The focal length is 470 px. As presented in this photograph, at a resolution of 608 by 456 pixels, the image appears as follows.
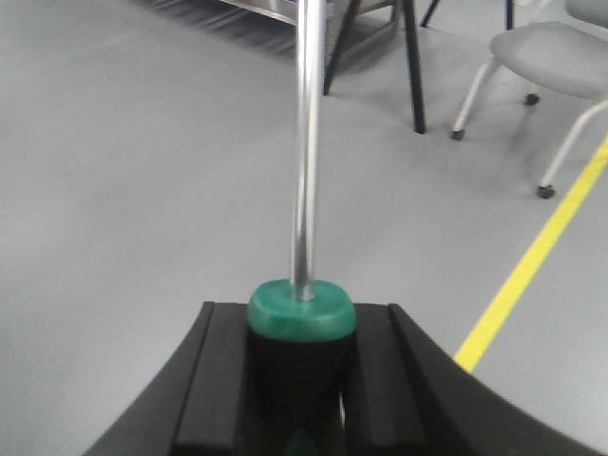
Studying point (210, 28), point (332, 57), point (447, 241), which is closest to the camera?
point (447, 241)

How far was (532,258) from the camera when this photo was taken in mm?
1581

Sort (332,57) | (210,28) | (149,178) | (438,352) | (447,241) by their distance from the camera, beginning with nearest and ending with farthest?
(438,352) → (447,241) → (149,178) → (332,57) → (210,28)

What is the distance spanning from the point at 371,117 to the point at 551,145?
77.6 cm

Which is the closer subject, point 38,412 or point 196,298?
point 38,412

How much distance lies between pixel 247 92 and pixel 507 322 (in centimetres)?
161.4

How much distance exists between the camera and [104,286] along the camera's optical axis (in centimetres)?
152.4

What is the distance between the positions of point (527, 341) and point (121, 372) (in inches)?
45.33

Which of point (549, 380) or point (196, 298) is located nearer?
point (549, 380)

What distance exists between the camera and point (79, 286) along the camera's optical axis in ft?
5.003

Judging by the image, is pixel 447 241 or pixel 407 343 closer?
pixel 407 343

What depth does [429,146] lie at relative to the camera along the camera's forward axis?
203.6 centimetres

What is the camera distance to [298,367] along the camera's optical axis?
0.339ft

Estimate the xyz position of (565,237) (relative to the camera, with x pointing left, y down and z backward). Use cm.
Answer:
(-91.3, 9.1, -165.0)

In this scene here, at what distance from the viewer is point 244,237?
1668 millimetres

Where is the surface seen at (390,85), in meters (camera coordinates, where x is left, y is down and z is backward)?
(-0.449, -0.645, -2.411)

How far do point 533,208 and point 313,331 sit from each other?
6.105 ft

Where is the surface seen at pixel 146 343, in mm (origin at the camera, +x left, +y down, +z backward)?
(454, 383, -1376)

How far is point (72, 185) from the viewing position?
1.878 meters

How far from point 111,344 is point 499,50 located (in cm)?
165.1

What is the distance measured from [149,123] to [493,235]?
5.093 feet

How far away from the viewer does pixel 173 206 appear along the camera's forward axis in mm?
1783

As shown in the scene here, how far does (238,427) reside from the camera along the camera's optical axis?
0.077 metres
